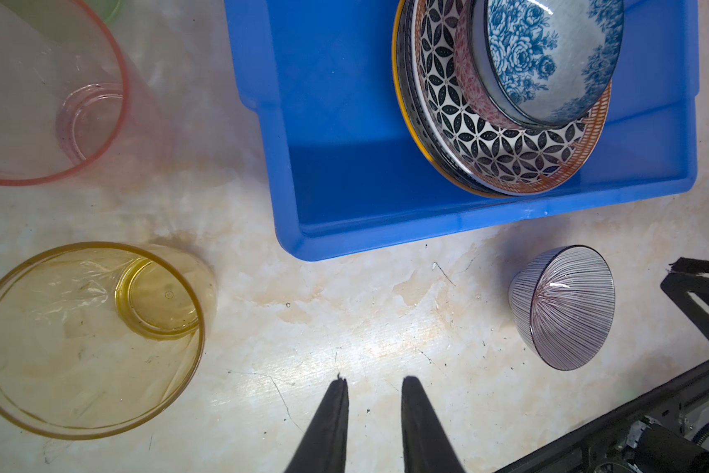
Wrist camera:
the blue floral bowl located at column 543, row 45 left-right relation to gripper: right
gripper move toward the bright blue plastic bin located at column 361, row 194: left: 0.7 centimetres, up: 0.9 centimetres, forward: 17.6 centimetres
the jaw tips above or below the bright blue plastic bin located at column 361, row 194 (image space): below
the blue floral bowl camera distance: 22.8 centimetres
